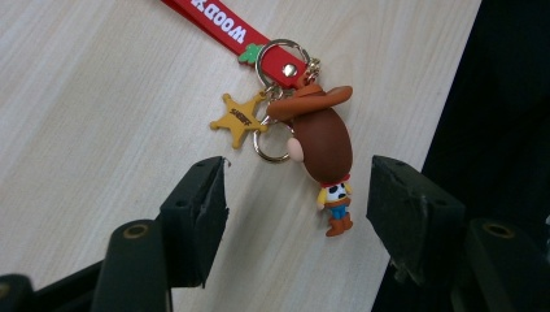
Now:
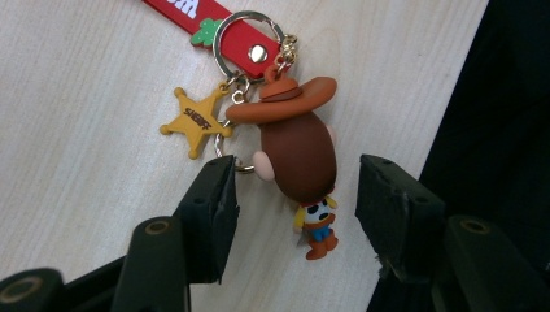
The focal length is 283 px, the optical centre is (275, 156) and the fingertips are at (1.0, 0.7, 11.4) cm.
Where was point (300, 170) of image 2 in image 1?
[324, 153]
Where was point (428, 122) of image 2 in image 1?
[425, 130]
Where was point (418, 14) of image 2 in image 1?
[413, 47]
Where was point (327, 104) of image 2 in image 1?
[345, 105]
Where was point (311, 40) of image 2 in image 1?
[330, 64]
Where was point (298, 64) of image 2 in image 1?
[320, 80]
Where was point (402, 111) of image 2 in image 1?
[404, 119]
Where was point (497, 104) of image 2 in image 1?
[484, 126]
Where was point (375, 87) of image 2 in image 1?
[381, 100]
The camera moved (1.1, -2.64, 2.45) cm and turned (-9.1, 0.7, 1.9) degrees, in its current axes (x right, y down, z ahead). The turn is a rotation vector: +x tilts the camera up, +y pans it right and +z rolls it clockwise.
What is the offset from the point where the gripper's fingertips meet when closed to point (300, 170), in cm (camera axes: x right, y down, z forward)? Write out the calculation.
In image 1: (324, 153)
Lens distortion: small
With the camera's turn undone = (324, 153) rotated by (9.1, -0.7, -1.9) degrees = (320, 106)
Shift in y = 106 - 170 = -64 px
Pixels from centre = 106 - 156 = -50 px
Depth = (focal length * move down - pixels from centre * move ahead) / shift = (283 * (-2.64) - (-50) * 2.45) / (-64) = (-747.12 - (-122.5)) / (-64) = -624.62 / (-64) = 9.8 cm
Right of the camera = (x - centre x) * depth / focal length = (300 - 275) * 9.8 / 283 = 0.9 cm
Down from the camera = (y - centre y) * depth / focal length = (170 - 156) * 9.8 / 283 = 0.5 cm
From the fingertips = (right, down, depth) - fingertips = (0.9, 0.5, 9.8) - (1.0, 0.7, 11.4) = (-0.1, -0.2, -1.6) cm
If I closed now, would that point be between the fingertips? yes
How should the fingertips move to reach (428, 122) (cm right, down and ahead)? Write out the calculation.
In image 1: (425, 130)
Lens distortion: small
With the camera's turn undone = (425, 130) rotated by (9.1, -0.7, -1.9) degrees = (423, 79)
Shift in y = 79 - 122 = -43 px
Pixels from centre = 79 - 156 = -77 px
Depth = (focal length * move down - pixels from centre * move ahead) / shift = (283 * (-2.64) - (-77) * 2.45) / (-43) = (-747.12 - (-188.65)) / (-43) = -558.47 / (-43) = 13.0 cm
Right of the camera = (x - centre x) * depth / focal length = (428 - 275) * 13.0 / 283 = 7.0 cm
Down from the camera = (y - centre y) * depth / focal length = (122 - 156) * 13.0 / 283 = -1.6 cm
From the fingertips = (right, down, depth) - fingertips = (7.0, -1.6, 13.0) - (1.0, 0.7, 11.4) = (6.0, -2.3, 1.6) cm
If I closed now, would that point be between the fingertips? no
